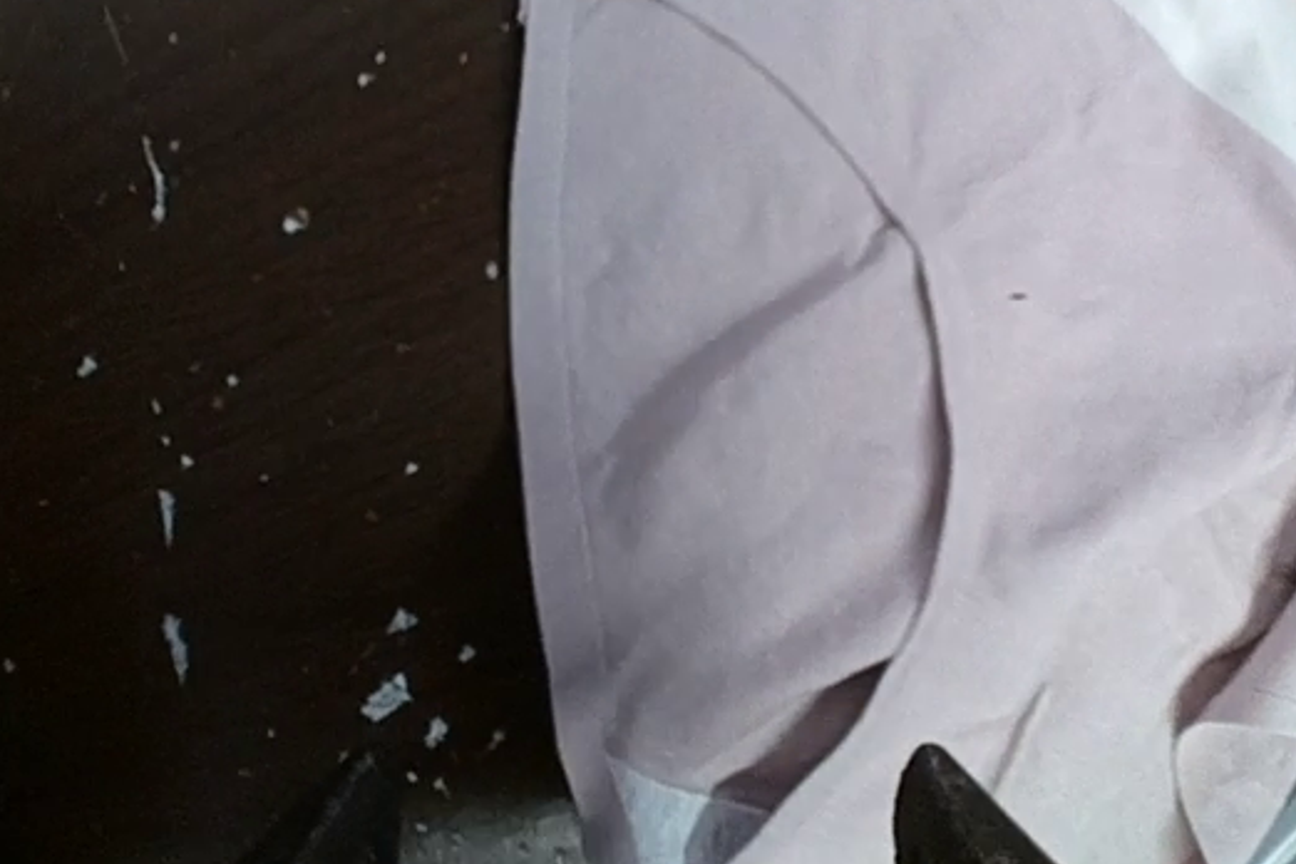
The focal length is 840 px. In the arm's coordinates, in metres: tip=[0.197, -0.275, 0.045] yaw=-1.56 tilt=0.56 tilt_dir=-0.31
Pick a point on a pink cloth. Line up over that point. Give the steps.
Pink cloth: pixel (959, 197)
Where the gripper would land: (603, 696)
Gap right in the picture: about 0.069 m
Gap up in the picture: about 0.089 m
Picture right, in the arm's axes = (cos(yaw), sin(yaw)) = (cos(-1.56), sin(-1.56)) = (0.011, -1.000)
Picture up, in the arm's axes = (-sin(yaw), cos(yaw)) = (1.000, 0.011)
Move = gap right * picture right + gap up * picture up = 0.069 * (0.011, -1.000) + 0.089 * (1.000, 0.011) = (0.090, -0.068) m
Target = tip + move = (0.197, -0.275) + (0.090, -0.068) = (0.287, -0.343) m
Distance to move = sqrt(0.090^2 + (-0.068)^2) = 0.113 m
Already lined up (within 0.02 m)? 0.113 >= 0.02, so no
